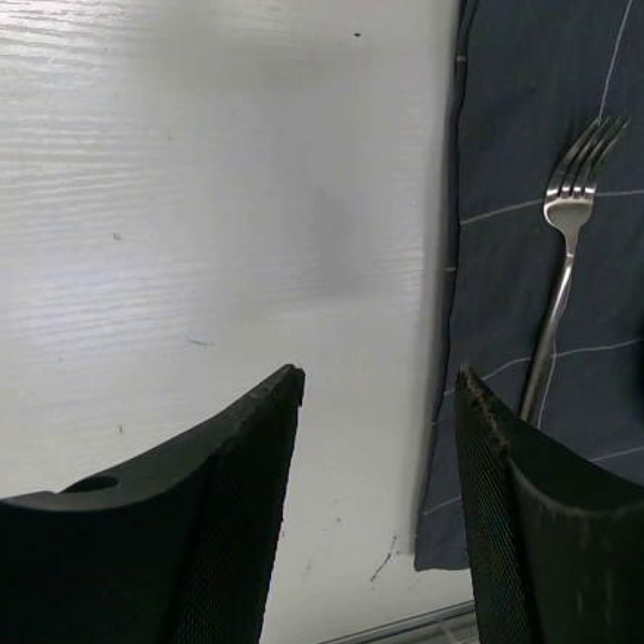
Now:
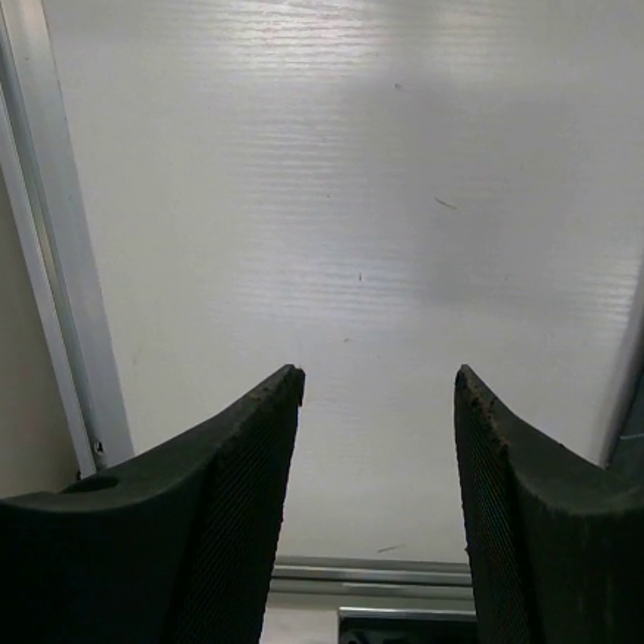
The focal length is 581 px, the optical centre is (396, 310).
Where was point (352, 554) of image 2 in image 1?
out of view
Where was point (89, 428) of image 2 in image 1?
out of view
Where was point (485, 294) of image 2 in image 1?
hidden
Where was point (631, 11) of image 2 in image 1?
[358, 138]
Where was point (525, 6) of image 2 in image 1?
[245, 144]
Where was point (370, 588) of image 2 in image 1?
out of view
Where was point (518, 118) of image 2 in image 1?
[261, 253]
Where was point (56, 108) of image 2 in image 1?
out of view
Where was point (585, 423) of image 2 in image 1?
[391, 502]
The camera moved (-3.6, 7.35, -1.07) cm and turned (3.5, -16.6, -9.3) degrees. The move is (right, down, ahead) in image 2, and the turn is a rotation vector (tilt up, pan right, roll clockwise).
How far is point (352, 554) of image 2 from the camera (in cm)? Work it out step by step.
In image 1: out of view, so can't triangulate
Depth ≈ 38.4 cm
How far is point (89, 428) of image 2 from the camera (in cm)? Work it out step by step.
In image 1: out of view, so can't triangulate
Depth ≈ 34.2 cm
